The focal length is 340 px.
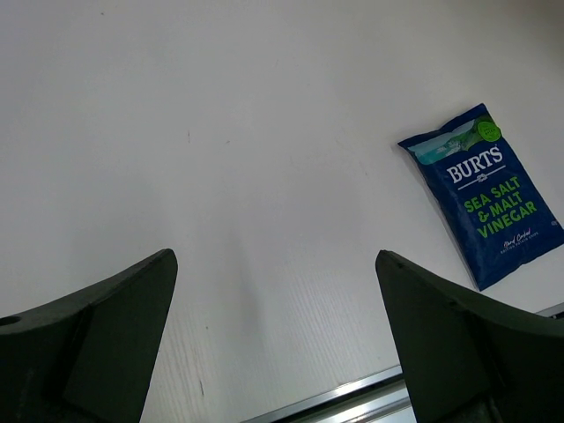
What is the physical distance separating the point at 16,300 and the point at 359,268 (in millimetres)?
363

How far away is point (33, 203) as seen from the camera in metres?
0.374

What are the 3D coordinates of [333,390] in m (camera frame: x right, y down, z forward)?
(0.052, 0.182, 0.353)

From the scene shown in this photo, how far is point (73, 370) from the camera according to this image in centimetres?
7.5

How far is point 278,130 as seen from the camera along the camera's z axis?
1.383ft

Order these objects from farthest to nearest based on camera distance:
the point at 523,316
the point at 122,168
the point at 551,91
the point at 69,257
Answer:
the point at 551,91 → the point at 122,168 → the point at 69,257 → the point at 523,316

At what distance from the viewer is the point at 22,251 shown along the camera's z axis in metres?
0.360

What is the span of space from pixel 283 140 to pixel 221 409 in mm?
301

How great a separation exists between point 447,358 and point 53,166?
17.13 inches

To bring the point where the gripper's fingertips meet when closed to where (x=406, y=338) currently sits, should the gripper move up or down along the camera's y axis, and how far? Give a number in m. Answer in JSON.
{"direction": "down", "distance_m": 0.023}

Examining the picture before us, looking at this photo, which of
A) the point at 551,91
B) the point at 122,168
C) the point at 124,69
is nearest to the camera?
the point at 122,168

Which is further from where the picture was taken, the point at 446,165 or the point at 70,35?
the point at 70,35

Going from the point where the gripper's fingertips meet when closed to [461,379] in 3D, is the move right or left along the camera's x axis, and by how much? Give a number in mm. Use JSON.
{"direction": "right", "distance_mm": 45}

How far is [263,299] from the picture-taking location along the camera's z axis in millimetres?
370

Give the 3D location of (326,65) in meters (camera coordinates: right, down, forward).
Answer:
(0.057, -0.197, 0.452)

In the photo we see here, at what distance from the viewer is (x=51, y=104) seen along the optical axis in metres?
0.405

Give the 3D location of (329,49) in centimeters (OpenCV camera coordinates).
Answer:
(6.1, -22.2, 45.9)

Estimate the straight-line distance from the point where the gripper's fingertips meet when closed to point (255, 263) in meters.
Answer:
0.233

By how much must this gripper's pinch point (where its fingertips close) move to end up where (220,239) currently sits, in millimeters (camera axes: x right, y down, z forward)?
(-68, 8, 233)

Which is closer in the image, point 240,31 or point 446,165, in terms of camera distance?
point 446,165

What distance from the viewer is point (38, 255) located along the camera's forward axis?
1.183ft

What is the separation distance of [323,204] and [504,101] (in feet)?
0.978

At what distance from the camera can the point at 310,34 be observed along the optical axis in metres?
0.463

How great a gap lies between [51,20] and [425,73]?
0.493m

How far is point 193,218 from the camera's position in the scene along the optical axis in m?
0.385

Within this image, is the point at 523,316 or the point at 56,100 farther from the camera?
the point at 56,100

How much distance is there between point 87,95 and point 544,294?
594mm
